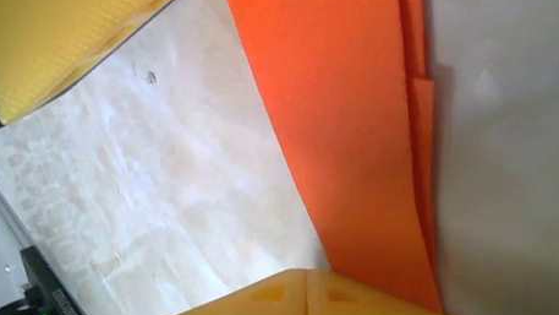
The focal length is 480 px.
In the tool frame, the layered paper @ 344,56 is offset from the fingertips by 0.5 centimeters right, 4.9 centimeters up and 0.2 centimeters back.
